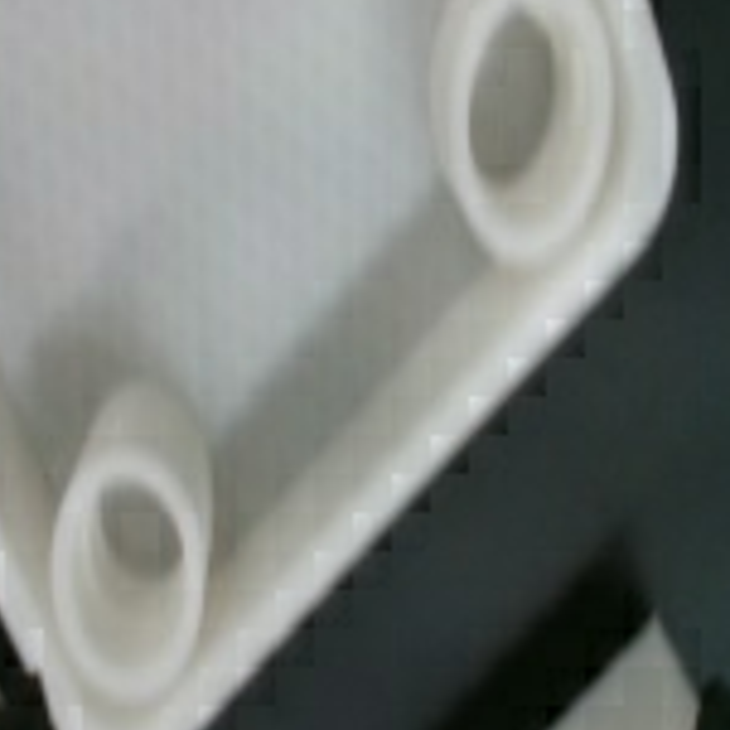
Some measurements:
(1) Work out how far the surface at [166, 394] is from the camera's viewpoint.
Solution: Depth: 19.0 centimeters.
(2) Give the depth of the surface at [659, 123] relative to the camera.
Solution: 16.6 centimeters or so.
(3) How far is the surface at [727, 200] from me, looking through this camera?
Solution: I'd say 19.7 centimeters.
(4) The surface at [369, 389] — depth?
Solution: About 19.5 centimeters.
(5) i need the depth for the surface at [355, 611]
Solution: It's 20.5 centimeters away.
